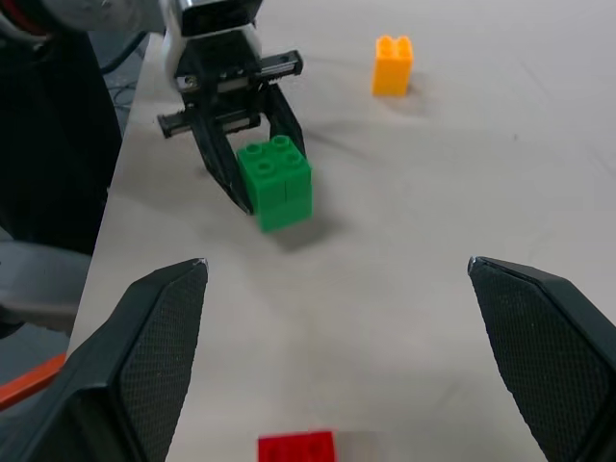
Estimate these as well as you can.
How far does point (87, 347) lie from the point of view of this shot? Around 62 millimetres.
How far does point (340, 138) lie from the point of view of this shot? Around 303 millimetres.
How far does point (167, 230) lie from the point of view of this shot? Around 247 millimetres.
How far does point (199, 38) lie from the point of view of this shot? Around 224 millimetres.
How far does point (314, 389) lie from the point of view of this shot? Around 189 millimetres.
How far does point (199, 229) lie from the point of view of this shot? Around 246 millimetres.
